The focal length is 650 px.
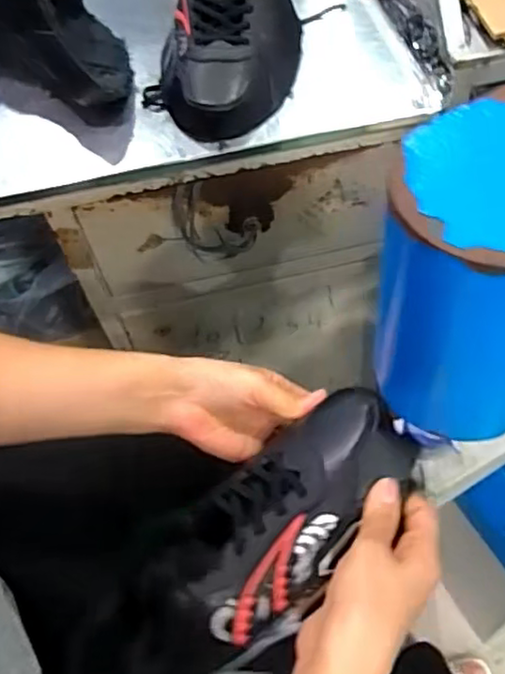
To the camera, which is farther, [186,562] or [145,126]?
[145,126]

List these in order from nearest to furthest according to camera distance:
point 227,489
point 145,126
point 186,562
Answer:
1. point 186,562
2. point 227,489
3. point 145,126

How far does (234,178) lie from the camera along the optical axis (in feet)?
1.917

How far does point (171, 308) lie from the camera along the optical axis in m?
0.731

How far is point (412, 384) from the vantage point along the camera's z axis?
0.339 m

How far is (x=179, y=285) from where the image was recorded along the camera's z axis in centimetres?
70.5

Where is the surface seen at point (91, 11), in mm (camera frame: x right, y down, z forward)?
(-168, -343, 649)

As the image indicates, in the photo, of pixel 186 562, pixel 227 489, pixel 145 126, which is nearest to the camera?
pixel 186 562

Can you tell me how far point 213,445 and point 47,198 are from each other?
26.1cm

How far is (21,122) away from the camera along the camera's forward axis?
598mm

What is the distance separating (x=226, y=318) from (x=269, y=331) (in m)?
0.067

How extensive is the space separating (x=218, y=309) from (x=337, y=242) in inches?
6.23

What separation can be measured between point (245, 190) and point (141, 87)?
142mm

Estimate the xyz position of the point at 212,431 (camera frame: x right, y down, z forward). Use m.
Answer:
(-0.028, 0.064, 0.488)

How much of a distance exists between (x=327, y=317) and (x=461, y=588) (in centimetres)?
44.3

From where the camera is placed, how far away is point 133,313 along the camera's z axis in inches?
28.69

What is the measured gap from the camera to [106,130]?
574 mm

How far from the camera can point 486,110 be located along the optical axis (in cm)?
26.7

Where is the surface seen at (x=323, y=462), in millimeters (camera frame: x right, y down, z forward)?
(48, 78, 441)

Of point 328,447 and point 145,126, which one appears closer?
point 328,447

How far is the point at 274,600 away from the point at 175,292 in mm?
377

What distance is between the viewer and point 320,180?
602mm
